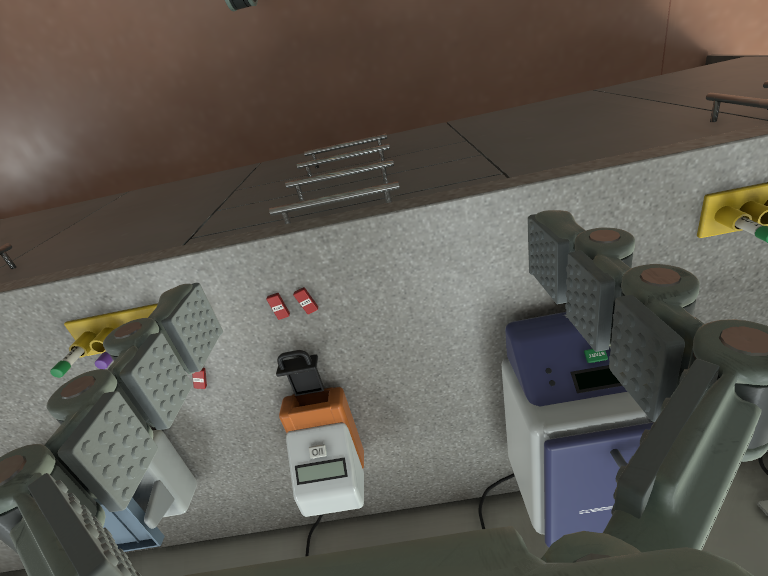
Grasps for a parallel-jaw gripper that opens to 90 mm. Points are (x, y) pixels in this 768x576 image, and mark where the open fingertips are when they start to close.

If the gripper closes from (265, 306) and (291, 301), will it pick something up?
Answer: Yes

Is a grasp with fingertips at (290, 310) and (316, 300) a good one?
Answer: No

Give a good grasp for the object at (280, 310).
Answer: [[265, 308], [291, 300]]

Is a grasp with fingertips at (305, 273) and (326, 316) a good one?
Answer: No

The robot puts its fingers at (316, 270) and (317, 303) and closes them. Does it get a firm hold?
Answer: No

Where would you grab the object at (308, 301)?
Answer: [[294, 305], [318, 293]]

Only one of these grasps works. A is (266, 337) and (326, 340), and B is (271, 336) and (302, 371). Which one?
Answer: B

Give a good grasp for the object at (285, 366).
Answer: [[267, 344], [326, 346]]

